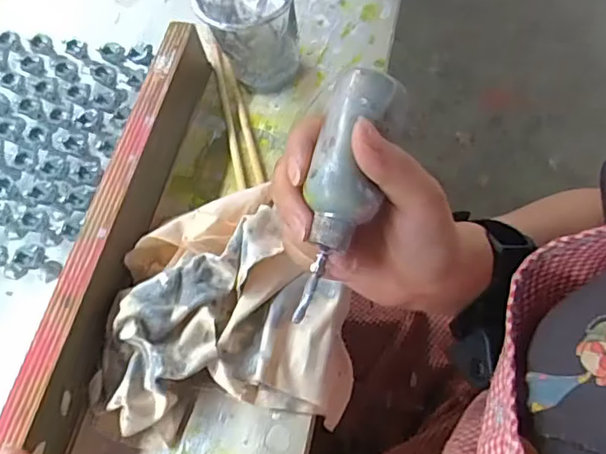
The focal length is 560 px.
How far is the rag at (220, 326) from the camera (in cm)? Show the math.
Opposite edges: (91, 380), (353, 378)
Physical size ≈ 15.2 cm
Apparent size = √((353 − 91)² + (380 − 378)²) = 262 px
Depth = focal length × physical size ÷ apparent size = 560 × 15.2 ÷ 262 = 32.5 cm
